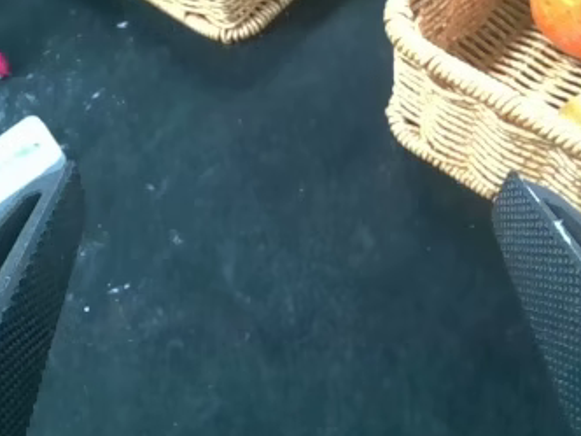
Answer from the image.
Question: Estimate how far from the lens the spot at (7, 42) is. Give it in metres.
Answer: 0.363

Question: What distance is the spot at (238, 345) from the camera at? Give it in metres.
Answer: 0.247

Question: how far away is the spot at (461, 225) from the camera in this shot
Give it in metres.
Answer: 0.257

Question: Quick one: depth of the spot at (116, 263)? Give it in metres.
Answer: 0.275

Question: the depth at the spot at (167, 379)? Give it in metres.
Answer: 0.245

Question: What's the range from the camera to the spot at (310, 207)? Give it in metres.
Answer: 0.272

